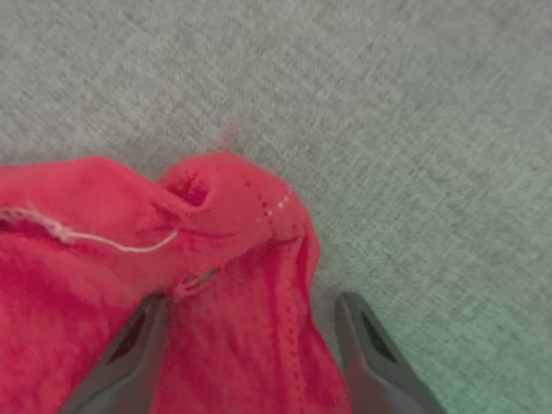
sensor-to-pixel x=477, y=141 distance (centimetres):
9.8
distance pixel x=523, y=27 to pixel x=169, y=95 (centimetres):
8.3
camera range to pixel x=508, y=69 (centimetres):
10.0
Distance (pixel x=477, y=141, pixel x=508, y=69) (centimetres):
1.8
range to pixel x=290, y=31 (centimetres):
10.0
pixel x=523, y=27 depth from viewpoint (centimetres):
10.2
